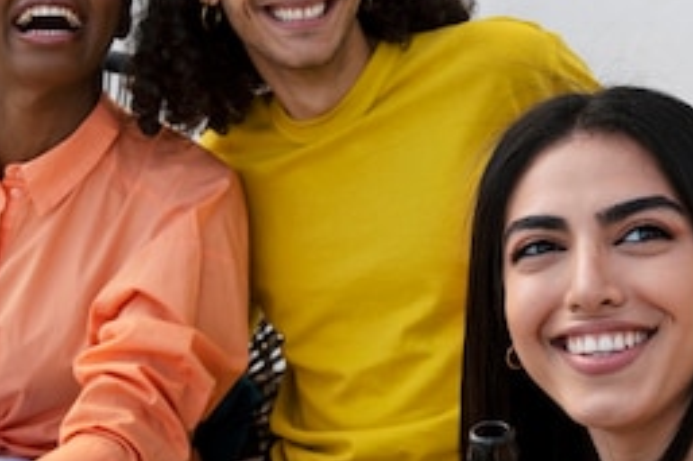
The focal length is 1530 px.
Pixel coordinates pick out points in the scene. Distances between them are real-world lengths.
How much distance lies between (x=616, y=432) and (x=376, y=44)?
2.95 feet

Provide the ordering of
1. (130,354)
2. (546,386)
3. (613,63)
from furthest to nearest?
(613,63)
(130,354)
(546,386)

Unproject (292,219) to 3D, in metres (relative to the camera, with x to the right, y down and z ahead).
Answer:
(-0.07, -0.01, 2.06)

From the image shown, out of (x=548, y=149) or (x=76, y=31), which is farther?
(x=76, y=31)

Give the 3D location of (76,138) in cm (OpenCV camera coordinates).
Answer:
(-36, -12, 211)

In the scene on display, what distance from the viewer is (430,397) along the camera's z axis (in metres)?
1.96

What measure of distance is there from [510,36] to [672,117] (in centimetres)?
65

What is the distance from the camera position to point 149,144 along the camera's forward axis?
2.14 m

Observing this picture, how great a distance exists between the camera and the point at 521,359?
1.46m

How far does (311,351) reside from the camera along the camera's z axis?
6.72 ft

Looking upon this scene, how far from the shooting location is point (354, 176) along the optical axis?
2.03 metres

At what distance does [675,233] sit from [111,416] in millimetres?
776

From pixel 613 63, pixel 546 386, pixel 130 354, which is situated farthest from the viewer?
pixel 613 63

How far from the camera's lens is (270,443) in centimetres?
218

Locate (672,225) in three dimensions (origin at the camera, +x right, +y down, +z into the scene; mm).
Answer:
(296, -5, 1376)

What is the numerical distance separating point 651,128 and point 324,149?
711 millimetres

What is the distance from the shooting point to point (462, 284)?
1973mm

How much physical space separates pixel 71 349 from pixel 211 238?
0.23m

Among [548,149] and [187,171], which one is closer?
[548,149]

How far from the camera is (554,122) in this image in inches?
58.3

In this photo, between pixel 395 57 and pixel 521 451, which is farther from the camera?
pixel 395 57

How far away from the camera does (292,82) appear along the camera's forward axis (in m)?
2.10

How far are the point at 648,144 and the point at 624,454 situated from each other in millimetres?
289
